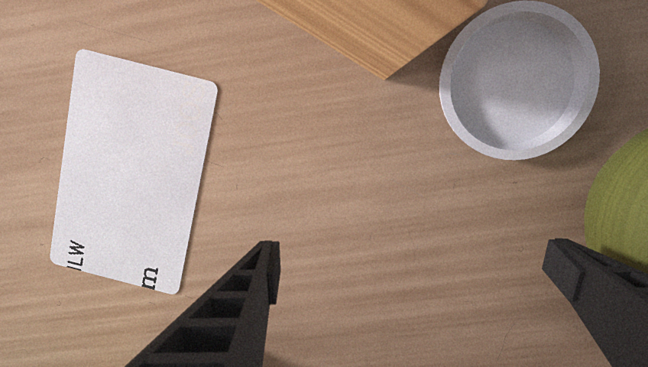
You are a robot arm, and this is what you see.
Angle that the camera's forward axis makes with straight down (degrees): 11°
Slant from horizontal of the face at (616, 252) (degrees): 77°
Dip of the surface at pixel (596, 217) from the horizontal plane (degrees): 87°
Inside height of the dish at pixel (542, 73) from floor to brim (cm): 0.6 centimeters
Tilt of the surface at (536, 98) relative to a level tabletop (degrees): 0°
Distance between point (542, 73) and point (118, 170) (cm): 15.9 centimeters
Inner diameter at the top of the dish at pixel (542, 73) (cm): 4.5 centimeters
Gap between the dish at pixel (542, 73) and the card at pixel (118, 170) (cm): 7.9 centimeters
